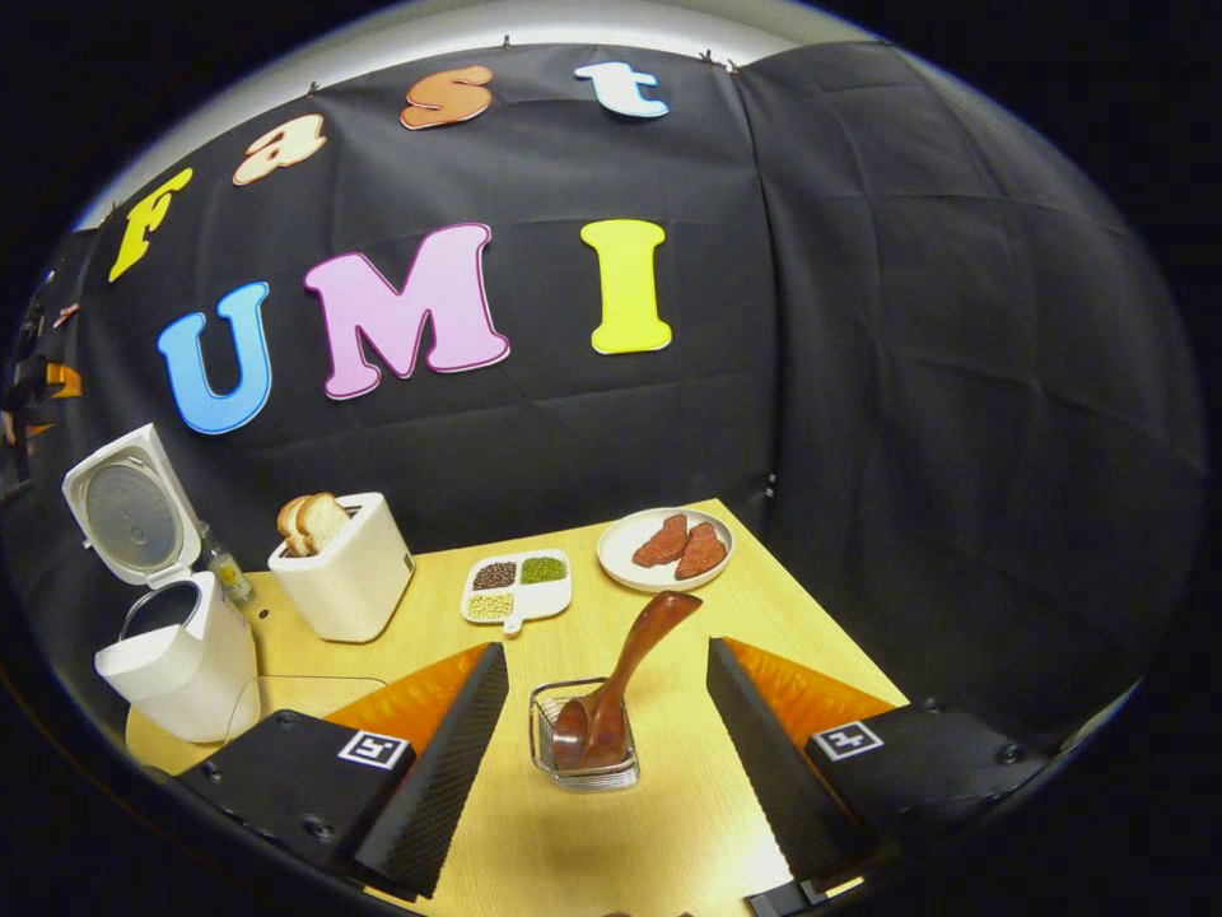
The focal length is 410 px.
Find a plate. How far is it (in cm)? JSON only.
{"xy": [625, 538], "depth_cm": 63.9}
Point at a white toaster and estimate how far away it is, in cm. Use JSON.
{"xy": [351, 580], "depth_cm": 44.1}
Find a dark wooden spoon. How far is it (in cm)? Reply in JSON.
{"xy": [654, 625], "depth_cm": 25.1}
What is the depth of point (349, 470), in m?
0.68
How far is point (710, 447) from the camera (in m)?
0.89
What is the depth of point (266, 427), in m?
0.60
